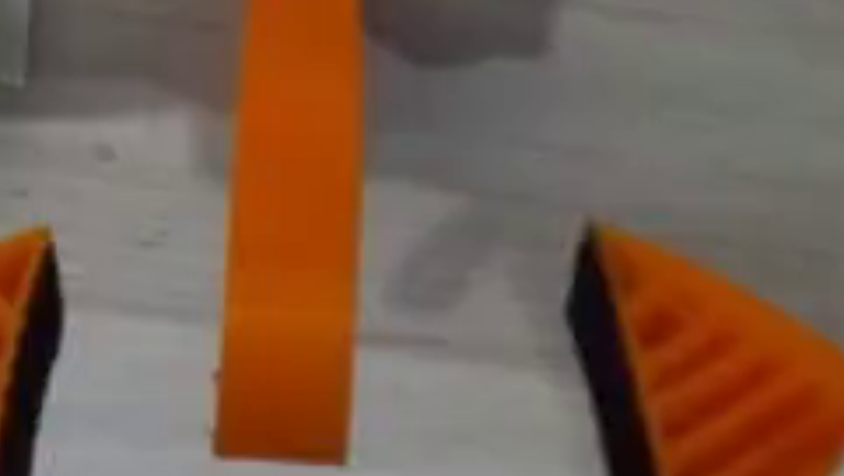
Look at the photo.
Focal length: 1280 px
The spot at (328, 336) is 7.9 centimeters above the table.
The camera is 21.6 centimeters above the table.
